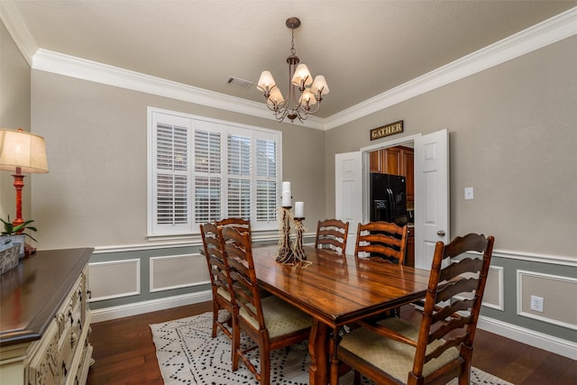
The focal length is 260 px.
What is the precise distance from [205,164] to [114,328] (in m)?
2.00

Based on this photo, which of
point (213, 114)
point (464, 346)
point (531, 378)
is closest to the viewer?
point (464, 346)

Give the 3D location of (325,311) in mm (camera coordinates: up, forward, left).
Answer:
(-501, 1113, -158)

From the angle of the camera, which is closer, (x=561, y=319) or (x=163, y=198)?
(x=561, y=319)

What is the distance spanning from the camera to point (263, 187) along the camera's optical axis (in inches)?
154

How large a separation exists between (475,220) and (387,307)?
2.01 metres

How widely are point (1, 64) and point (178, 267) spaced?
2.37 metres

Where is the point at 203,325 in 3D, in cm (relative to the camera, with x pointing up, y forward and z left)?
(-133, 265, 86)

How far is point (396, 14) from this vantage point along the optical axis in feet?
6.82

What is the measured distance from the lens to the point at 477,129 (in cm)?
264

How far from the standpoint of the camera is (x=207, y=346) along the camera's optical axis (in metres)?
2.24

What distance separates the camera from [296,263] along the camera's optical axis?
2002 millimetres

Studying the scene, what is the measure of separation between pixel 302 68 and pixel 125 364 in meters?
2.64

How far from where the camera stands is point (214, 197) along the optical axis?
350 cm

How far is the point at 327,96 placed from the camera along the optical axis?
3.61 metres

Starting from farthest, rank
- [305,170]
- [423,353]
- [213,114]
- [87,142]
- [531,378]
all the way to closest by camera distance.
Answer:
[305,170] > [213,114] > [87,142] > [531,378] > [423,353]

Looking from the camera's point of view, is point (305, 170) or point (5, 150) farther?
point (305, 170)

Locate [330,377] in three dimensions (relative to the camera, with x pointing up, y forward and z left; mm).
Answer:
(-971, 1390, -220)

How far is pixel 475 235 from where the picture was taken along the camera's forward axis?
1.17 m

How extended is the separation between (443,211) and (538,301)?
1.02m

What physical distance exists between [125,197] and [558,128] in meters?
4.14

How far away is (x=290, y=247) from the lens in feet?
6.74

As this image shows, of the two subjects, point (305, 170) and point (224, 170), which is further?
point (305, 170)
